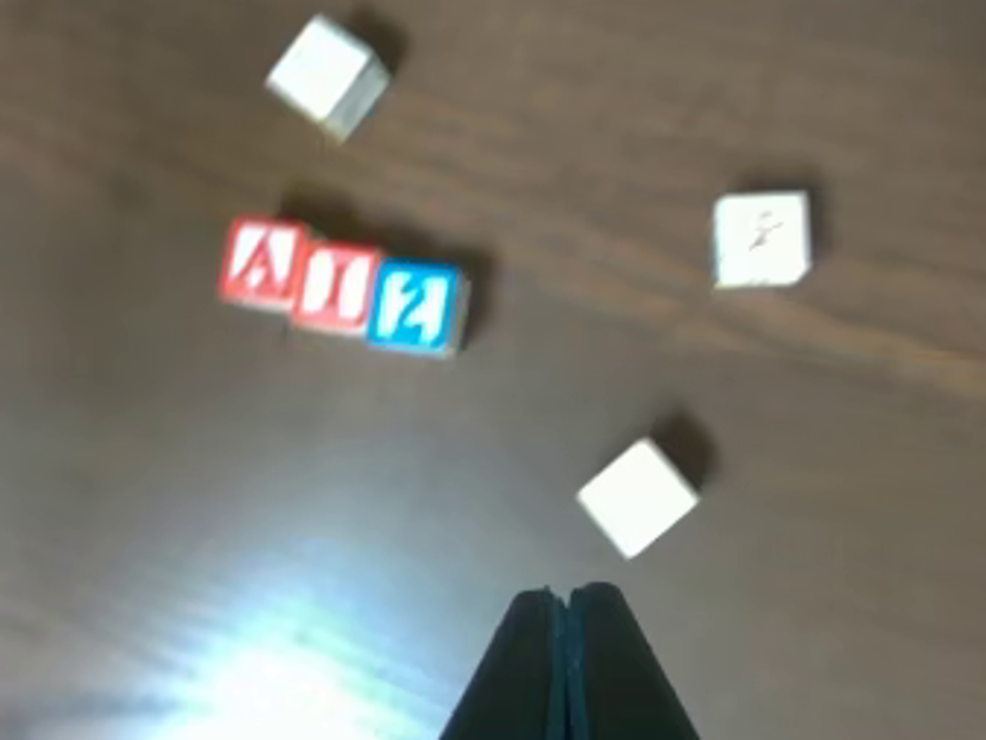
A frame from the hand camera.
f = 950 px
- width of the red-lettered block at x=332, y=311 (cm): 2.8
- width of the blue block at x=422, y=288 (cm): 3.4
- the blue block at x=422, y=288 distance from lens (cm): 35.0
